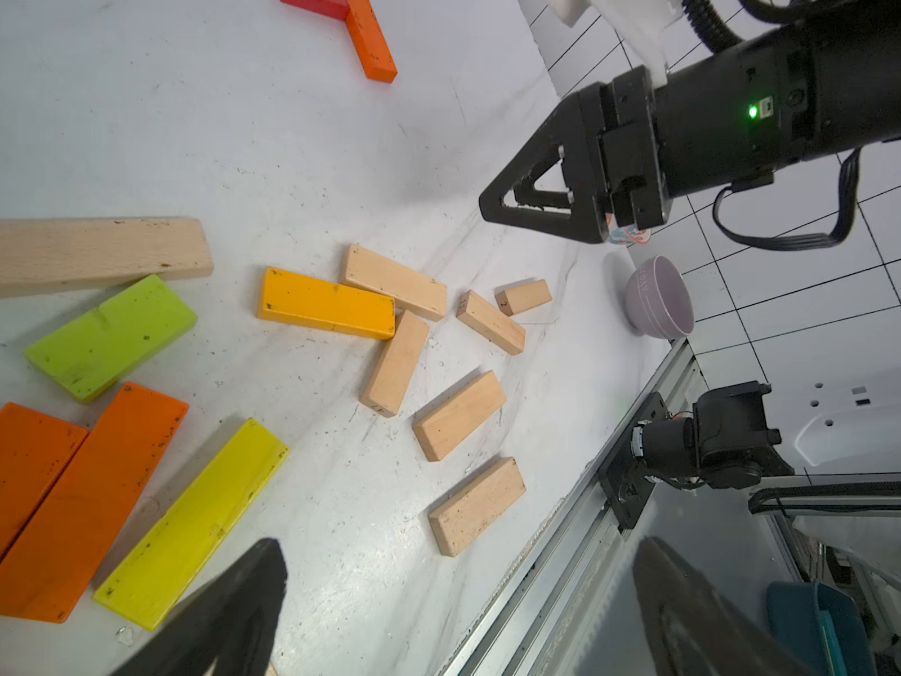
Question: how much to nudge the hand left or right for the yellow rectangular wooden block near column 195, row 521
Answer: 0.122 metres to the left

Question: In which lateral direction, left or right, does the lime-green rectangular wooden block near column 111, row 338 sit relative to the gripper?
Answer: left

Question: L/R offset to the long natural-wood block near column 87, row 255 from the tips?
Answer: 0.176 metres to the left

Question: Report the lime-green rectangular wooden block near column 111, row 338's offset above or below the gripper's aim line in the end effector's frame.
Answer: 0.007 metres up

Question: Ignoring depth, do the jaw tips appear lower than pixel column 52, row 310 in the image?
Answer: yes

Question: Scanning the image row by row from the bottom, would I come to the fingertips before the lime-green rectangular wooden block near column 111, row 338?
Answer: yes

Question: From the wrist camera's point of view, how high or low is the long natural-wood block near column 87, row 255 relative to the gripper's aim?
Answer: 0.039 metres up

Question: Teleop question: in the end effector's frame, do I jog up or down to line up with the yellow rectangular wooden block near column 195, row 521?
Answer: down

